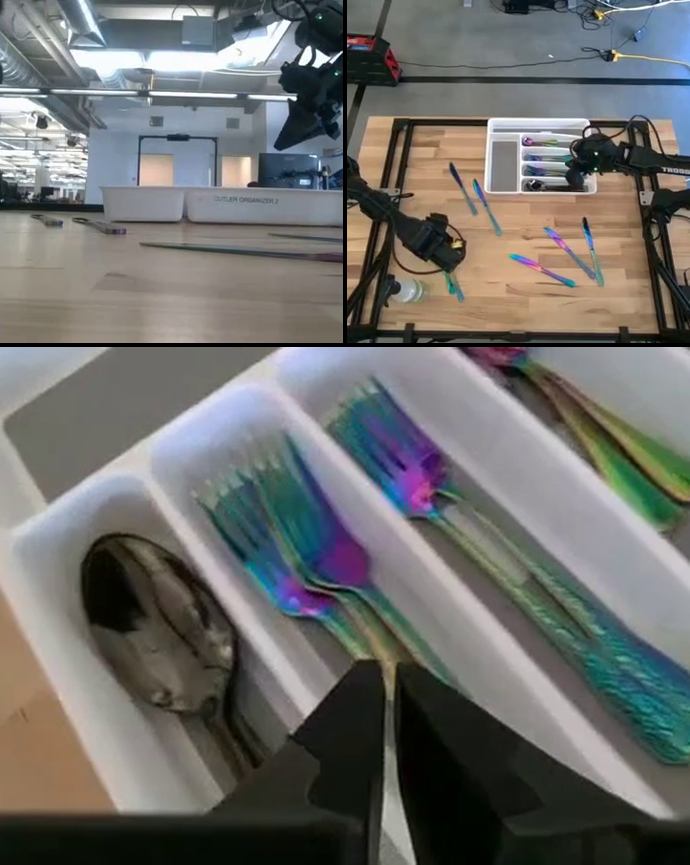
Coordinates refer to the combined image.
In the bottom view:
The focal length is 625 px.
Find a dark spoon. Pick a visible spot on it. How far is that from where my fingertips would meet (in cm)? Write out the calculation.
Where the fingertips would meet: pixel (391, 689), depth ≈ 10.9 cm
Dark spoon: pixel (164, 632), depth ≈ 21.5 cm
Ahead = object depth − fingertip depth = 21.5 − 10.9 = 10.6 cm
Right of the fingertips ≈ -6.8 cm
Down from the fingertips ≈ -0.2 cm
Distance = √(ahead² + right² + down²) = √(10.6² + (-6.8)² + (-0.2)²) = 12.6 cm
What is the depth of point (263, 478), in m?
0.247
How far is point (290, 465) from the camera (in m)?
0.247
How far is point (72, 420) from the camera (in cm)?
30.3
